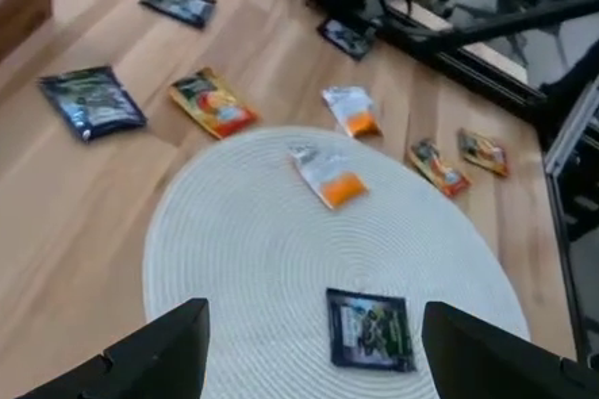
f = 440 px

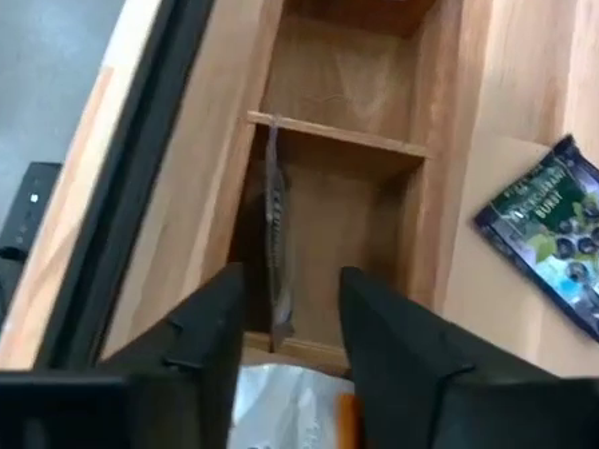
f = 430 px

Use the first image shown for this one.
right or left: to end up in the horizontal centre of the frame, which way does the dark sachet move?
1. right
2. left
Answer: 1
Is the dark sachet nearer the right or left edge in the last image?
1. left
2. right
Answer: 2
